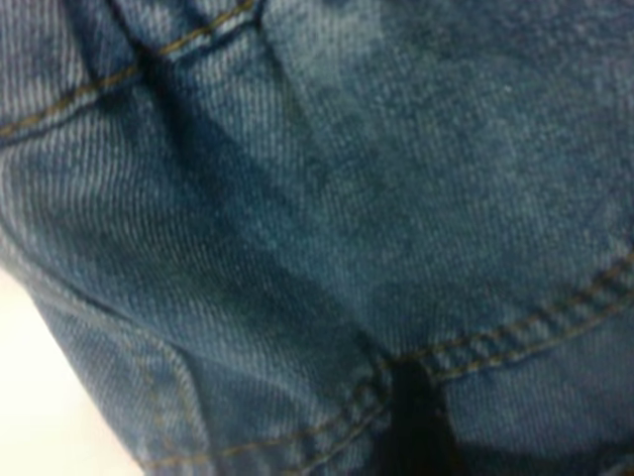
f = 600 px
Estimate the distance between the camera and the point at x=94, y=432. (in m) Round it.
0.18 m

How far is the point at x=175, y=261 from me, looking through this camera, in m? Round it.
0.13 m

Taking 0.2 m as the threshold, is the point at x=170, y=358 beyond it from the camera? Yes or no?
No

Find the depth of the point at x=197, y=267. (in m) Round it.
0.13 m

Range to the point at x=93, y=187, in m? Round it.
0.13 m

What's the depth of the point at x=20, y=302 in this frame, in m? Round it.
0.17 m

